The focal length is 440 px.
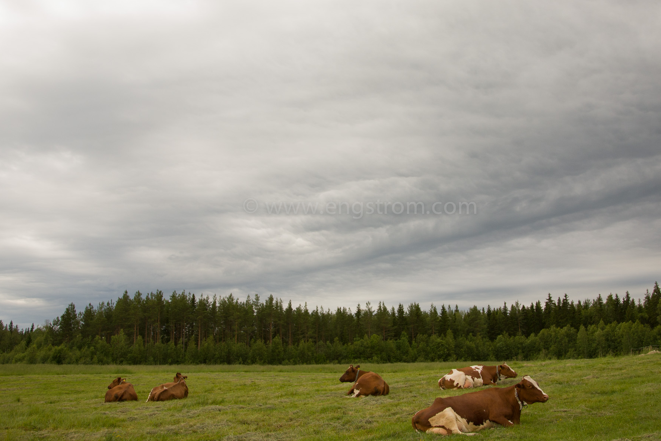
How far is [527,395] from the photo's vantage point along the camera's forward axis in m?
14.6

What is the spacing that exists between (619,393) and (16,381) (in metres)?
35.5

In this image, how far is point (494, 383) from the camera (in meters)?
22.6

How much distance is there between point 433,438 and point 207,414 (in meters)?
9.11

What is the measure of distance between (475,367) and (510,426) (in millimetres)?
11286

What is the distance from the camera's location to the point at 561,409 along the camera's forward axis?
557 inches

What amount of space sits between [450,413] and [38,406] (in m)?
17.3

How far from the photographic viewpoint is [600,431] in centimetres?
1090

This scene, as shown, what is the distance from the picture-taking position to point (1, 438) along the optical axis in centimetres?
1324

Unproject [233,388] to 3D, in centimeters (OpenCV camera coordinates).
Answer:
(-559, 995, 2648)

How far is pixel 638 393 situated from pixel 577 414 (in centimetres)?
395

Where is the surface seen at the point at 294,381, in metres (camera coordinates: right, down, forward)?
(-2.39, 11.36, 31.21)

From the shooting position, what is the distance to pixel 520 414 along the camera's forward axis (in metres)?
14.0

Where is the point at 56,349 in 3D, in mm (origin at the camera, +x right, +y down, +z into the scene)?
(-43176, 20590, 73430)

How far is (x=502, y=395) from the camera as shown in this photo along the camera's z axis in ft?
44.9

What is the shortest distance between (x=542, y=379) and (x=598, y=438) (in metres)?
12.8

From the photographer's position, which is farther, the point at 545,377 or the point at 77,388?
the point at 77,388

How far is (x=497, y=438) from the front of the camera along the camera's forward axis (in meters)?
11.2

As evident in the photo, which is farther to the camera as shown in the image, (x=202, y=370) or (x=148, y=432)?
(x=202, y=370)

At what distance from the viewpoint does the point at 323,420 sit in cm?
1480

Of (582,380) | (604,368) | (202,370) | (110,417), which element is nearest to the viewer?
(110,417)

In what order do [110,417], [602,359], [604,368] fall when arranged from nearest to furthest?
[110,417], [604,368], [602,359]

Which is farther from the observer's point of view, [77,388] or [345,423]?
[77,388]
